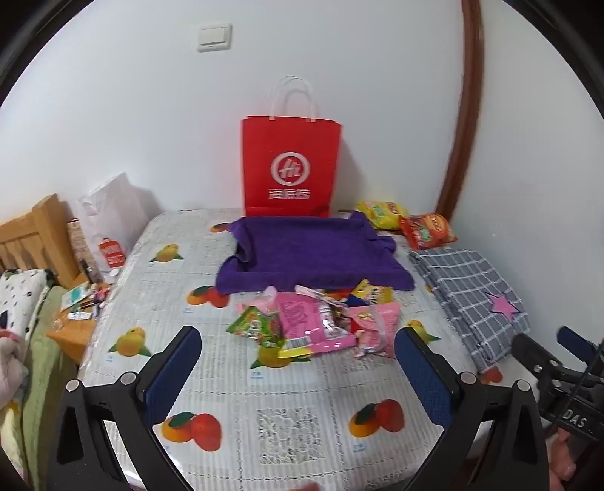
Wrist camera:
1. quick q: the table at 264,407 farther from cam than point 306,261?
No
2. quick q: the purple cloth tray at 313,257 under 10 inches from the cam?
No
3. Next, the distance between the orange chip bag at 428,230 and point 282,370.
Straight line: 20.8 inches.
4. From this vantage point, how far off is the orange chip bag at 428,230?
Its depth is about 22.4 inches.
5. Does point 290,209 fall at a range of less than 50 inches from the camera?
Yes
